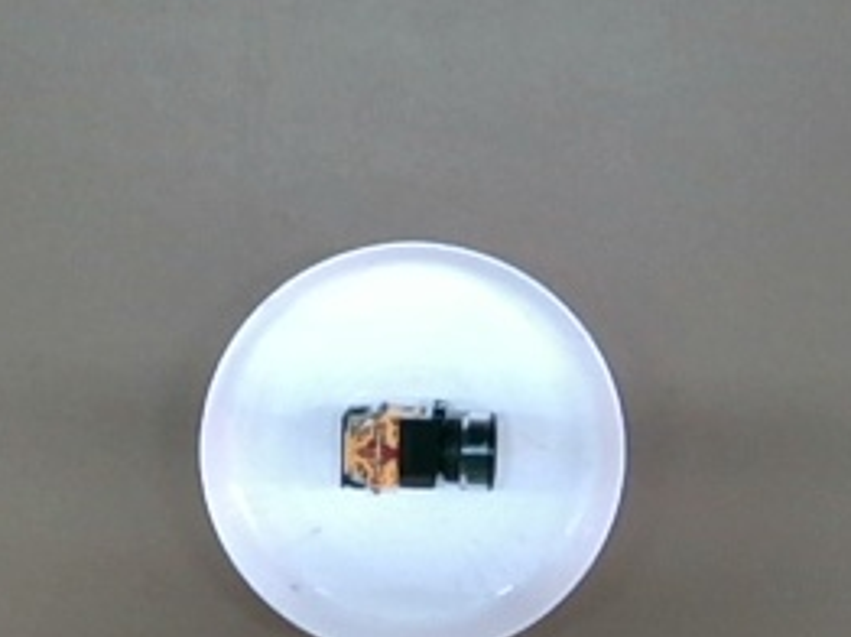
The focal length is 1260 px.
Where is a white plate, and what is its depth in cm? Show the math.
Pixel: (397, 576)
Edge pixels: (199, 451), (622, 451)
Apparent size = 622 - 199 = 423 px
Physical size ~ 18.4 cm
Distance = focal length * physical size / apparent size = 1260 * 18.4 / 423 = 54.8 cm
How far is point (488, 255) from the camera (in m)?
0.551
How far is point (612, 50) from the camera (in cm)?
53.6
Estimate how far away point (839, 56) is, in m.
0.534
